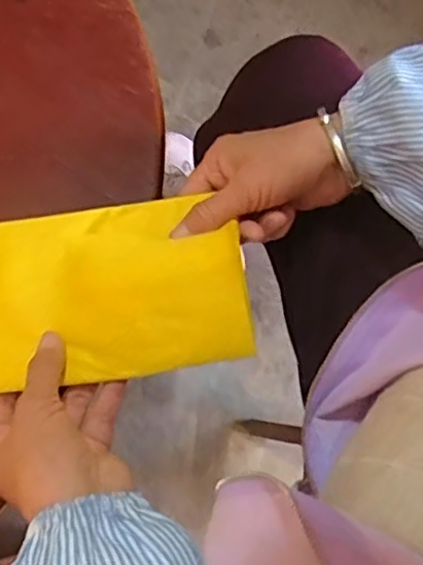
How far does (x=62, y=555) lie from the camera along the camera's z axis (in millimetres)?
315

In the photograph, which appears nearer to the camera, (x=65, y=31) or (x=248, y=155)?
(x=248, y=155)

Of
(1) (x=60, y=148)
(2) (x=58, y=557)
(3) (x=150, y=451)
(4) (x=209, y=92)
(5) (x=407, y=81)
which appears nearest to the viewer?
(2) (x=58, y=557)

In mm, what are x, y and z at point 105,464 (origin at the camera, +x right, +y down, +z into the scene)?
(-58, 96, 362)

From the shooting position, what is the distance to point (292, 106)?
1.851 ft

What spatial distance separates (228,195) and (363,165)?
0.086 metres

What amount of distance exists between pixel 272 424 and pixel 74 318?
524 mm

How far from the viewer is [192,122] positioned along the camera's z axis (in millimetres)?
1079

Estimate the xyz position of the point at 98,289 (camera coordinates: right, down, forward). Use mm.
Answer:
(-75, 3, 427)

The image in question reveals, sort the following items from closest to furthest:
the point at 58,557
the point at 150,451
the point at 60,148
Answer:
1. the point at 58,557
2. the point at 60,148
3. the point at 150,451

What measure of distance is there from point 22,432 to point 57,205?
0.637 ft

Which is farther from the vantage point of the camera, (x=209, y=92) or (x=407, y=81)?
(x=209, y=92)

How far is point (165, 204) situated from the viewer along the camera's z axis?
446 mm

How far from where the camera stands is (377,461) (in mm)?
261

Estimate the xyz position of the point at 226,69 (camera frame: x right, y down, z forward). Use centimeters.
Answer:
(2.7, -37.3, 110.4)

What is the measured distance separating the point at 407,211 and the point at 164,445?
617mm

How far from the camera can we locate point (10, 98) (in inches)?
20.24

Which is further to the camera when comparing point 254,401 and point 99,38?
point 254,401

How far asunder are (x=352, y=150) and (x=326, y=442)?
170 mm

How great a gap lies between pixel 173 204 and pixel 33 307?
0.381 ft

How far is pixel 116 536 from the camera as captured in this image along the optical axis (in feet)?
1.076

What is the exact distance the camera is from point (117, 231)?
439 mm

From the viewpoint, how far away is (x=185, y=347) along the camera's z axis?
0.406 meters
